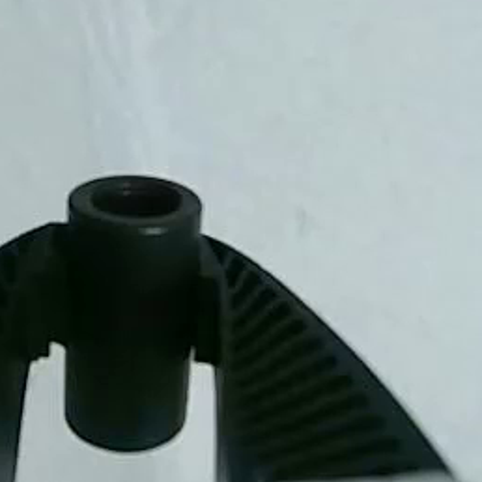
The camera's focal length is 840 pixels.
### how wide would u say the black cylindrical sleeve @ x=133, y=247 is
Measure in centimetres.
approximately 1.9cm

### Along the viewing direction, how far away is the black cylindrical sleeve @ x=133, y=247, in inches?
approximately 4.8in

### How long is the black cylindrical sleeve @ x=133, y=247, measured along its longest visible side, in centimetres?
approximately 4.3cm

